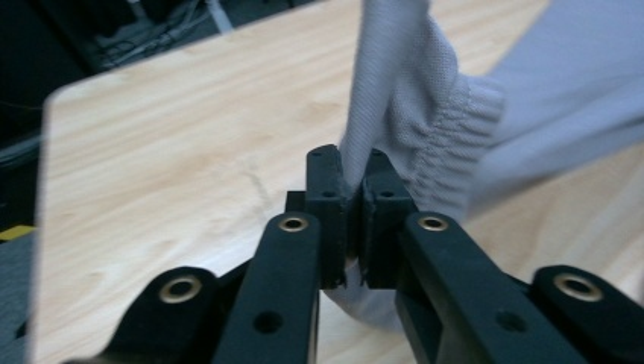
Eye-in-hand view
[INFO] lens-to-spot at (x=594, y=305) distance: 2.2 inches
[INFO] spatial distance the spot at (x=529, y=213) to the spot at (x=588, y=260): 1.6 inches
[INFO] proximity winner the spot at (x=173, y=290) vs the spot at (x=588, y=260): the spot at (x=173, y=290)
